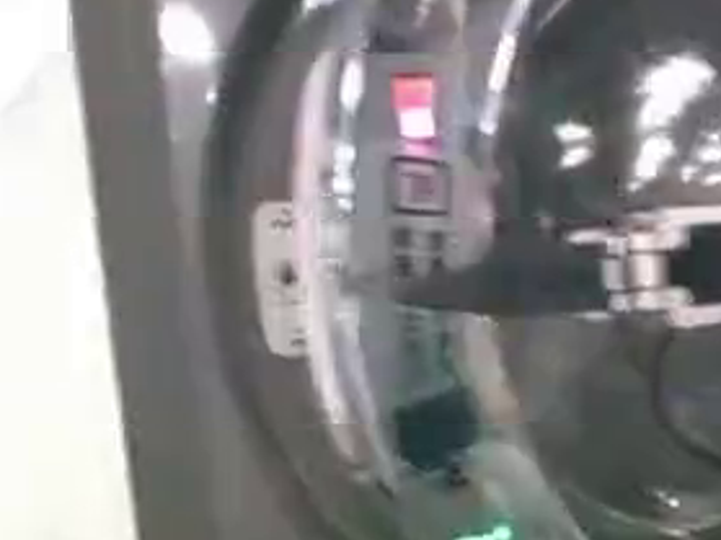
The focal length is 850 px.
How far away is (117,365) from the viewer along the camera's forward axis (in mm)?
483

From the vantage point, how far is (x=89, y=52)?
18.59 inches

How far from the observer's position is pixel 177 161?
0.464 m

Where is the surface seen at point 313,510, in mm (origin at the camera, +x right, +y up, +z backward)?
(-24, -134, -482)

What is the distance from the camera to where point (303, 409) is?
48.2 centimetres

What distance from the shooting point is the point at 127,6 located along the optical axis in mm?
461

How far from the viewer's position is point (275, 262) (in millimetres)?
477

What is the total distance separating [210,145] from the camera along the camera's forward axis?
465 mm

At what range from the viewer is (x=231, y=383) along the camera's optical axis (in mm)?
473

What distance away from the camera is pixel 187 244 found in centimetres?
46.8
